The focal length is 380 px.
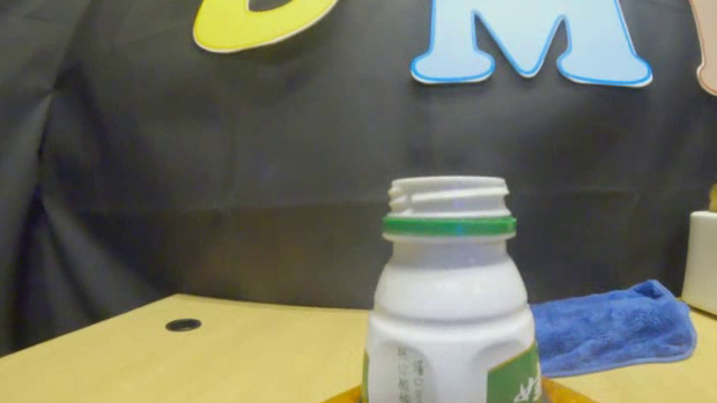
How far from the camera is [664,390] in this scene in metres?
0.178

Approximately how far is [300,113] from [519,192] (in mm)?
331

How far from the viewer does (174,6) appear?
0.579m

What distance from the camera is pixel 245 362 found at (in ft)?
1.156

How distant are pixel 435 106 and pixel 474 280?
41.9 cm

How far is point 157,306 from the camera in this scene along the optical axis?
542mm

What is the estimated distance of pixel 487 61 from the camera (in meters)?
0.442

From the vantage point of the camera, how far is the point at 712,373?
0.168m

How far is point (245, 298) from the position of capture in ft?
1.835

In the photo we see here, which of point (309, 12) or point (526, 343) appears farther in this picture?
point (309, 12)

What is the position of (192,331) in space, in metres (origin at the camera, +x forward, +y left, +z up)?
(0.434, 0.237, -0.192)

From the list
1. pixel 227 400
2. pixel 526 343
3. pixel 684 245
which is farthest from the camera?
pixel 684 245

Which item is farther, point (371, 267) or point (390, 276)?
point (371, 267)

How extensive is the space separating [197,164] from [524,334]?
58.0 cm

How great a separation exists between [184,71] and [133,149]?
18.9 cm

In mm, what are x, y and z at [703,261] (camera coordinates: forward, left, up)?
(314, -448, -86)

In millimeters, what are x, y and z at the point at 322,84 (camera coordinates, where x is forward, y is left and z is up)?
(503, 59, 189)

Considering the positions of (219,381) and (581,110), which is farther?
(581,110)

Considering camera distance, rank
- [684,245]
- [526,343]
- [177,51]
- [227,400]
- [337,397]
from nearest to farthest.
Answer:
[526,343] < [337,397] < [227,400] < [684,245] < [177,51]

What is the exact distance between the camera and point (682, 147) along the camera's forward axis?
1.238ft

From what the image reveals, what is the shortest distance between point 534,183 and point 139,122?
0.691 metres

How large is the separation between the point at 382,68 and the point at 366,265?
0.312 m

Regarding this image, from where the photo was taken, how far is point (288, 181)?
521 millimetres
